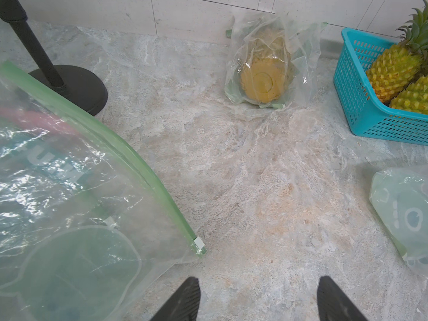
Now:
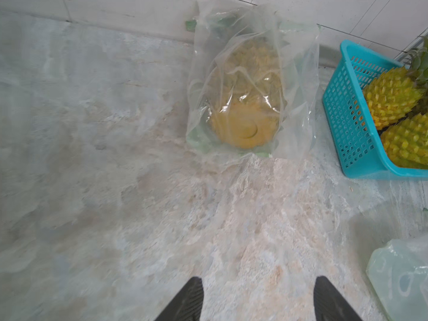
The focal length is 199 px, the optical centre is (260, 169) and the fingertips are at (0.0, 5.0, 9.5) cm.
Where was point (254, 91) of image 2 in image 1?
[268, 50]
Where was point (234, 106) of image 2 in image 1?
[255, 63]
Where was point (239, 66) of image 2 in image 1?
[258, 37]
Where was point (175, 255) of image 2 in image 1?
[216, 162]
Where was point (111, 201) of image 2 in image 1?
[178, 128]
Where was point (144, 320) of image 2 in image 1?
[196, 192]
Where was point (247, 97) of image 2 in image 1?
[263, 54]
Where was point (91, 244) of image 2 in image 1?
[167, 148]
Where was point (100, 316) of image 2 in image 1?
[171, 184]
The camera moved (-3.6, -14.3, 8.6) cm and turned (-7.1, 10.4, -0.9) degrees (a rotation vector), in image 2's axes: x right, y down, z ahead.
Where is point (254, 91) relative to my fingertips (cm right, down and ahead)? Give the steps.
In image 1: (268, 50)
Lens distortion: small, but non-square pixels can throw off triangulation
Depth ≈ 20.9 cm
Right of the camera ≈ -0.6 cm
Down from the camera ≈ -7.6 cm
From the fingertips = (right, down, depth) - fingertips = (-0.6, -7.6, 20.9) - (0.0, 5.0, 9.5) = (-0.6, -12.6, 11.4) cm
Between the fingers? no
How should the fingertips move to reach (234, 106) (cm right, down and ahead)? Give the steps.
In image 1: (255, 63)
Lens distortion: small, but non-square pixels can throw off triangulation
Depth ≈ 21.4 cm
Right of the camera ≈ -2.8 cm
Down from the camera ≈ -6.3 cm
From the fingertips = (right, down, depth) - fingertips = (-2.8, -6.3, 21.4) - (0.0, 5.0, 9.5) = (-2.8, -11.3, 11.9) cm
Between the fingers? no
